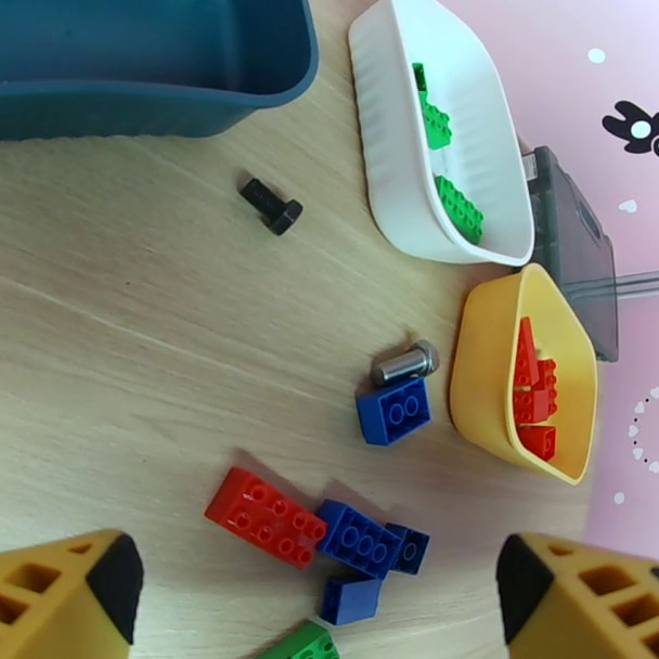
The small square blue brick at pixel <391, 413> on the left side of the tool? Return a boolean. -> False
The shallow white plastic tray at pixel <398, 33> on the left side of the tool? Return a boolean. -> False
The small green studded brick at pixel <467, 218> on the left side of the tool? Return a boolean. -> False
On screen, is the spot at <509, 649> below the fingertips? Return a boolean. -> True.
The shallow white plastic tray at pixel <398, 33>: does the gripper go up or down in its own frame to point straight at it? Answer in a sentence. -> It's up in the gripper's frame.
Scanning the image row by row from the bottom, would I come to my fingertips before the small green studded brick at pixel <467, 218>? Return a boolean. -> True.
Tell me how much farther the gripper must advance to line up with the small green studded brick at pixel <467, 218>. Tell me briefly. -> Something like 30.4 cm.
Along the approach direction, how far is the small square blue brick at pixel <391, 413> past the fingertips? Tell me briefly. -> 17.2 cm.
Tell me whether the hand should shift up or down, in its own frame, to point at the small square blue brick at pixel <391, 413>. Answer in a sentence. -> The gripper should go down.
